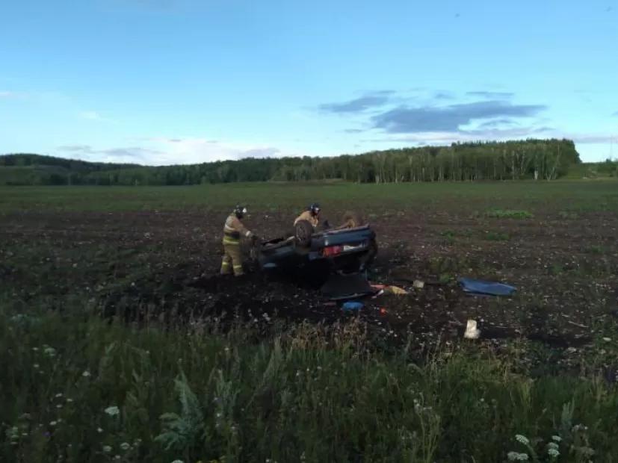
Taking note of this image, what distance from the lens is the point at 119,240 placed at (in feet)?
61.0

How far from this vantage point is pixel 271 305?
32.0ft

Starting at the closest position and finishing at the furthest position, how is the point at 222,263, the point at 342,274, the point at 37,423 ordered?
the point at 37,423, the point at 342,274, the point at 222,263

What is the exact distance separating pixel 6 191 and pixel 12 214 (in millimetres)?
53034

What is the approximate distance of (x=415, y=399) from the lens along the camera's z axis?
4.05m

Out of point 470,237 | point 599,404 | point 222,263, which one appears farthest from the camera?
point 470,237

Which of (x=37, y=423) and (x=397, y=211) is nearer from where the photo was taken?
(x=37, y=423)

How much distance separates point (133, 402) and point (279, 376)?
3.75ft

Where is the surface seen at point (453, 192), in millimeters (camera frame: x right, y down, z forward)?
(17018, -4602, 64617)

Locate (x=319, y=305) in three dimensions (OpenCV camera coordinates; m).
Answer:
(0.19, 1.31, 9.76)

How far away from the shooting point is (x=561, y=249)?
1568 cm

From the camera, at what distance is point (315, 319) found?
8.94 metres

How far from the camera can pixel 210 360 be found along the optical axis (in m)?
5.00

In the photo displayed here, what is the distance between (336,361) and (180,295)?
6.16 metres

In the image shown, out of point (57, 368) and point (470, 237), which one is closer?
point (57, 368)

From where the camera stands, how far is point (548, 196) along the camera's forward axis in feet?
162

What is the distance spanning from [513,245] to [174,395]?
564 inches

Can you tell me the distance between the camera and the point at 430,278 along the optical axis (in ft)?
39.2

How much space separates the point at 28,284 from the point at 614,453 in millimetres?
11307

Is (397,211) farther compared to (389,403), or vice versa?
(397,211)

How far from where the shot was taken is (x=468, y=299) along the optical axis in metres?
9.96

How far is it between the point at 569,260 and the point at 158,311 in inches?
394

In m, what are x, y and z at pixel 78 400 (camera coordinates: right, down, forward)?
(-1.60, 1.17, 3.85)
